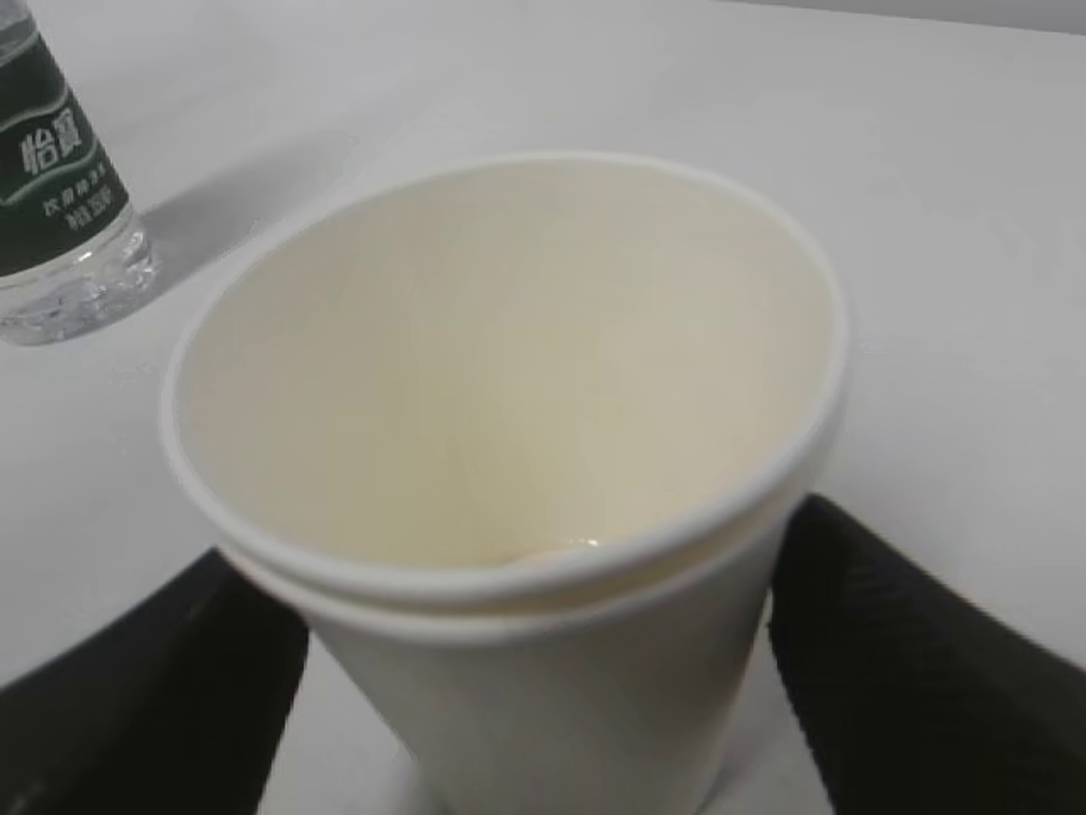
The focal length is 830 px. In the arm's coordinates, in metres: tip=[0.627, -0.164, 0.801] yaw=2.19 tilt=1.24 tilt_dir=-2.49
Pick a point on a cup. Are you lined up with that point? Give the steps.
Cup: pixel (511, 427)
Going straight down, the gripper lands at: (560, 680)
Error right in the image: about -0.004 m
Error up in the image: about 0.025 m
Image right, in the arm's axes = (cos(yaw), sin(yaw)) = (cos(2.19), sin(2.19)) = (-0.580, 0.814)
Image up, in the arm's axes = (-sin(yaw), cos(yaw)) = (-0.814, -0.580)
Move = error right * image right + error up * image up = -0.004 * (-0.580, 0.814) + 0.025 * (-0.814, -0.580) = (-0.018, -0.018) m
Target = tip + move = (0.627, -0.164) + (-0.018, -0.018) = (0.609, -0.182) m
Length of the move = sqrt((-0.018)^2 + (-0.018)^2) = 0.025 m
Lined up (within 0.02 m)? 0.025 >= 0.02, so no
